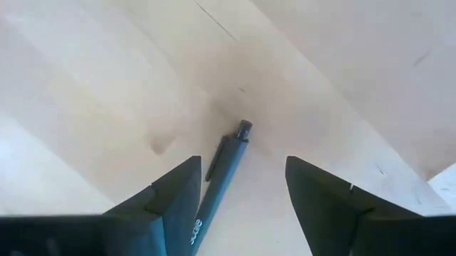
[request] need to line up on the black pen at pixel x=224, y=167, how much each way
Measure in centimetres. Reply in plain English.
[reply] Move 1.2 centimeters left and 1.0 centimeters down to align with the black pen at pixel x=224, y=167.
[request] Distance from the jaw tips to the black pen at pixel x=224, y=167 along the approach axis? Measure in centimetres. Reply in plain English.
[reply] About 1.6 centimeters, forward only.
